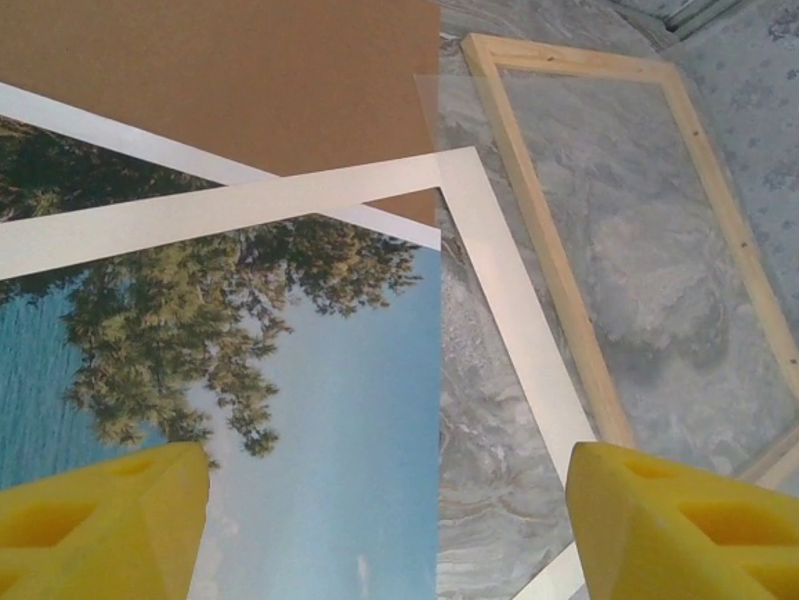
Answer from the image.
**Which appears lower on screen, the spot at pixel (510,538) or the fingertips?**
the spot at pixel (510,538)

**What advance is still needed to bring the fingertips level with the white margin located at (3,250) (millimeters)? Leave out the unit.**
144

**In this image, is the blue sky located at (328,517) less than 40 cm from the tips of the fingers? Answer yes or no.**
yes

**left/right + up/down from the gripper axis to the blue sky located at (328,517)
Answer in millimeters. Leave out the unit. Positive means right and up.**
(-29, -159)

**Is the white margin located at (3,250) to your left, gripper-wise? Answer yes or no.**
yes

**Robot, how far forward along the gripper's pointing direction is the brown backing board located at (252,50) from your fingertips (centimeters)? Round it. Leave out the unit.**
29

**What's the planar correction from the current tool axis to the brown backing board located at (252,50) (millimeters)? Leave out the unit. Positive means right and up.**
(-85, 49)

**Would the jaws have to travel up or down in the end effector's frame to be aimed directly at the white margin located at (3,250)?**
down

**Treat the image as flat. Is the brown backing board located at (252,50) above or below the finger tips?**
above

